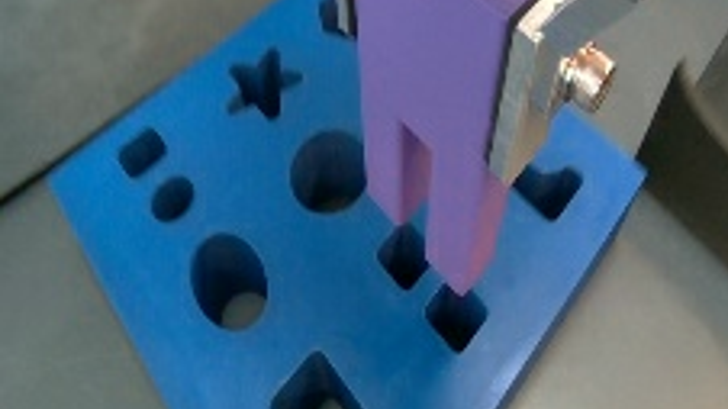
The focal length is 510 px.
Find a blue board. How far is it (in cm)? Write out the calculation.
Position in the image: (243, 175)
Edges: (99, 141), (503, 400)
Apparent span = √((503 − 99)² + (400 − 141)²) = 480 px
Actual span ≈ 23.8 cm
Distance = focal length × actual span / apparent span = 510 × 23.8 / 480 = 25.3 cm
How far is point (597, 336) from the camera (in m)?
0.280
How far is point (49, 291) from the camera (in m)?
0.294
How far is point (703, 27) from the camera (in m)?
0.393
